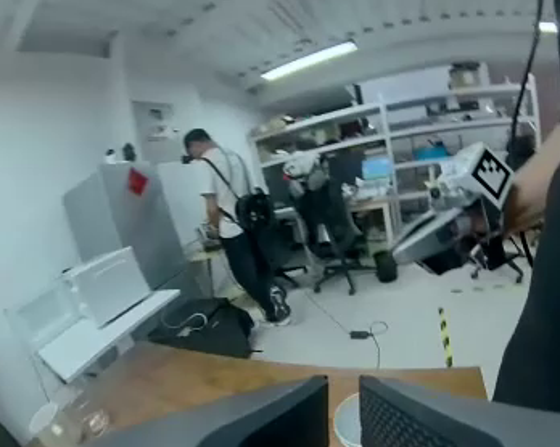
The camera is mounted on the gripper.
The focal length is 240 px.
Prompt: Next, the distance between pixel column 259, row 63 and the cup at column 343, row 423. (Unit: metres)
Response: 4.08

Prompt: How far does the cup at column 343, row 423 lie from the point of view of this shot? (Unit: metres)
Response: 0.22

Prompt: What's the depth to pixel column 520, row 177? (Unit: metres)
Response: 0.22

